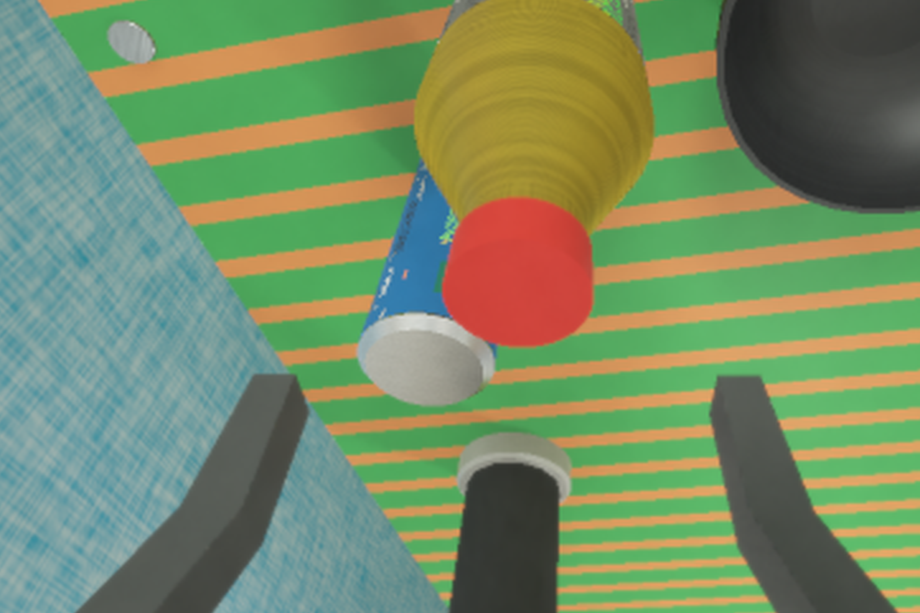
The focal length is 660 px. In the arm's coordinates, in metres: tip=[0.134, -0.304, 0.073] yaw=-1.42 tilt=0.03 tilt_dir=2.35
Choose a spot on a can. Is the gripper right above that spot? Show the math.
Can: pixel (415, 314)
Where the gripper would land: (514, 324)
Error right in the picture ≈ -0.045 m
Error up in the picture ≈ -0.074 m
Picture right, in the arm's axes = (cos(yaw), sin(yaw)) = (cos(-1.42), sin(-1.42)) = (0.150, -0.989)
Picture up, in the arm's axes = (-sin(yaw), cos(yaw)) = (0.989, 0.150)
Move = error right · picture right + error up · picture up = -0.045 · (0.150, -0.989) + (-0.074) · (0.989, 0.150) = (-0.080, 0.033) m
Goal = tip + move = (0.134, -0.304) + (-0.080, 0.033) = (0.054, -0.271) m
Length of the move = √((-0.080)² + 0.033²) = 0.087 m
Lined up (within 0.02 m)? 0.087 ≥ 0.02, so no
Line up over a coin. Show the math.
Coin: pixel (130, 41)
Where the gripper would land: (514, 324)
Error right in the picture ≈ -0.199 m
Error up in the picture ≈ -0.027 m (as if seen from straight overhead; perspective puts the point's pixel above the landing spot)
Picture right, in the arm's axes = (cos(yaw), sin(yaw)) = (cos(-1.42), sin(-1.42)) = (0.150, -0.989)
Picture up, in the arm's axes = (-sin(yaw), cos(yaw)) = (0.989, 0.150)
Move = error right · picture right + error up · picture up = -0.199 · (0.150, -0.989) + (-0.027) · (0.989, 0.150) = (-0.057, 0.193) m
Goal = tip + move = (0.134, -0.304) + (-0.057, 0.193) = (0.077, -0.111) m
Length of the move = √((-0.057)² + 0.193²) = 0.201 m
Lined up to begin with (within 0.02 m)? 0.201 ≥ 0.02, so no
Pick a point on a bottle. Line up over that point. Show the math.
Bottle: pixel (534, 115)
Where the gripper would land: (514, 324)
Error right in the picture ≈ 0.003 m
Error up in the picture ≈ 0.028 m
Picture right, in the arm's axes = (cos(yaw), sin(yaw)) = (cos(-1.42), sin(-1.42)) = (0.150, -0.989)
Picture up, in the arm's axes = (-sin(yaw), cos(yaw)) = (0.989, 0.150)
Move = error right · picture right + error up · picture up = 0.003 · (0.150, -0.989) + 0.028 · (0.989, 0.150) = (0.028, 0.001) m
Goal = tip + move = (0.134, -0.304) + (0.028, 0.001) = (0.162, -0.303) m
Length of the move = √(0.028² + 0.001²) = 0.028 m
Lined up to begin with (within 0.02 m)? 0.028 ≥ 0.02, so no
